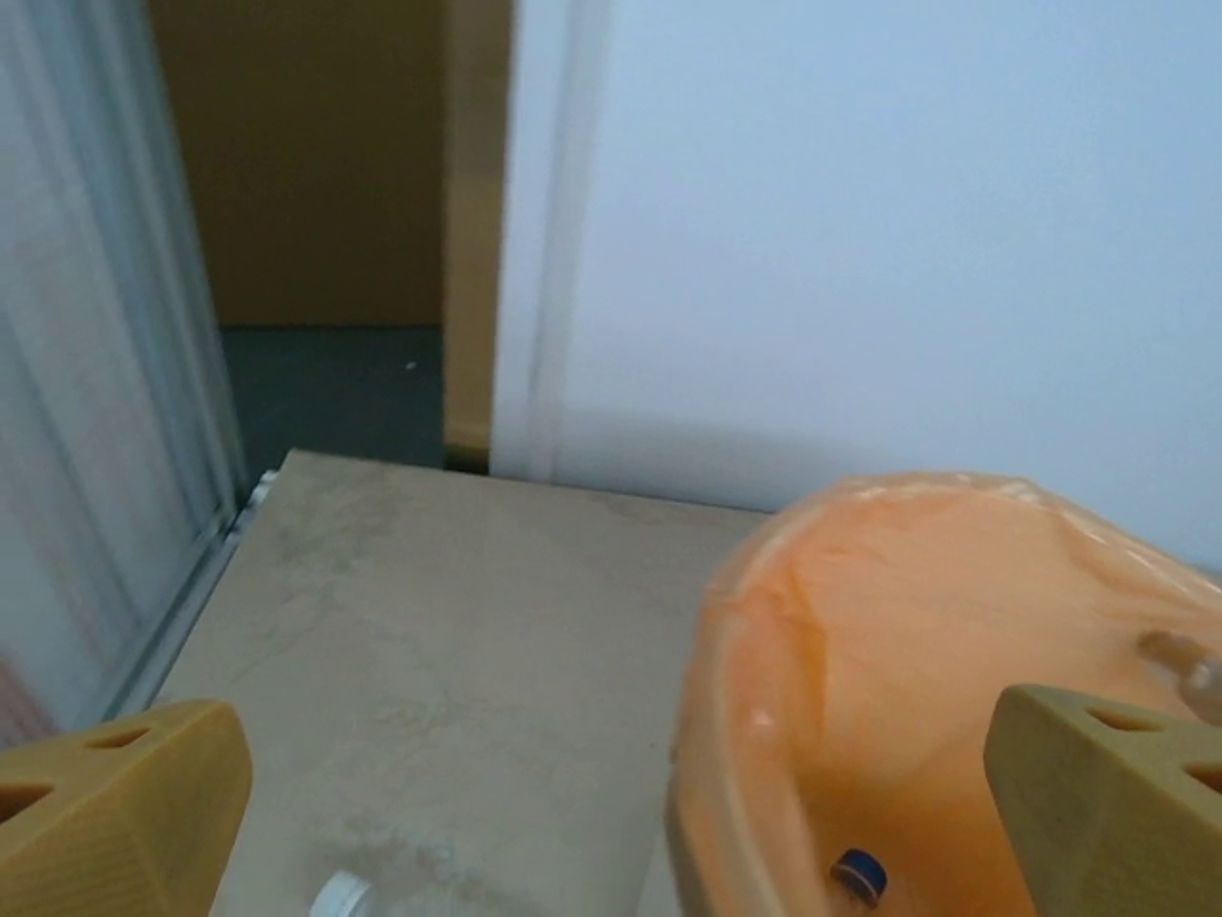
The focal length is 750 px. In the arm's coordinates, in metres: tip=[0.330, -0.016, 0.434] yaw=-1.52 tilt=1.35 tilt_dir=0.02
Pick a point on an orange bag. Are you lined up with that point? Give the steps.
Orange bag: at (867, 629)
Spot straight below the gripper: below the picture
Offset right in the picture ≈ 0.171 m
Offset up in the picture ≈ 0.194 m
Picture right, in the arm's axes = (cos(yaw), sin(yaw)) = (cos(-1.52), sin(-1.52)) = (0.051, -0.999)
Picture up, in the arm's axes = (-sin(yaw), cos(yaw)) = (0.999, 0.051)
Move = offset right * picture right + offset up * picture up = 0.171 * (0.051, -0.999) + 0.194 * (0.999, 0.051) = (0.203, -0.161) m
Target = tip + move = (0.330, -0.016) + (0.203, -0.161) = (0.533, -0.177) m
Length of the move = sqrt(0.203^2 + (-0.161)^2) = 0.259 m
Lined up (within 0.02 m)? 0.259 >= 0.02, so no
